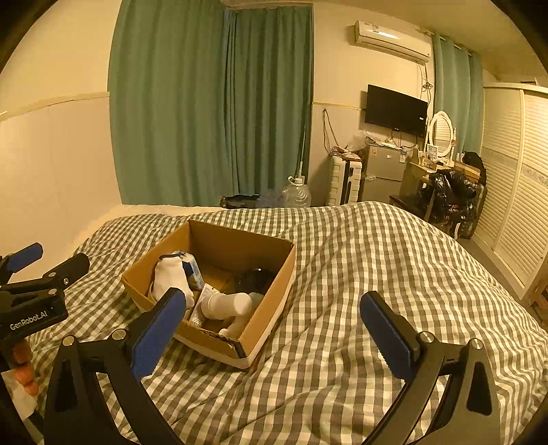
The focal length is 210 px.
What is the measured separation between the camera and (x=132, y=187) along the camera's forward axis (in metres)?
0.949

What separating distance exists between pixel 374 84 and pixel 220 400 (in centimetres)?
256.1

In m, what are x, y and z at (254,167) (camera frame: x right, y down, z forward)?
(-0.213, -0.730, 2.371)

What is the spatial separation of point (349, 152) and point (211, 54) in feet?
5.478

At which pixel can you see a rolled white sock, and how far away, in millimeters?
[226,304], 281 millimeters

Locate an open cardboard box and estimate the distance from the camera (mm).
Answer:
(274, 301), 273 mm

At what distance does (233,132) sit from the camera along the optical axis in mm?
2156

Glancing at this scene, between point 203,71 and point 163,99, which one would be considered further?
point 203,71

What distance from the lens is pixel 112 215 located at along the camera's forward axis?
741mm

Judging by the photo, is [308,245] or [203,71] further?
[203,71]

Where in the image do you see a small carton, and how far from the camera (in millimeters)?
(192,270), 349 millimeters

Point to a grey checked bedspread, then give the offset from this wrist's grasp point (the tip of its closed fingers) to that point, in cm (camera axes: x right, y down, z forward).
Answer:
(377, 260), offset (18.2, 1.7, 21.1)

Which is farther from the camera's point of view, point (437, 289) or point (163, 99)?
point (163, 99)

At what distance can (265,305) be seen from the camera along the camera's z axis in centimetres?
24.4

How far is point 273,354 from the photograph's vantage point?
0.258 m

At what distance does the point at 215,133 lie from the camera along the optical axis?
193.4cm

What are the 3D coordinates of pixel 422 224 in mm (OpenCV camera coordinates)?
(334, -12, 387)

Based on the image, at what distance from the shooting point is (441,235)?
368mm

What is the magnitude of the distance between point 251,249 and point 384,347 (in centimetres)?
30.6

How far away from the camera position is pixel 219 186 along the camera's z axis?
2.159m

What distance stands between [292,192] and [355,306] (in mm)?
1497
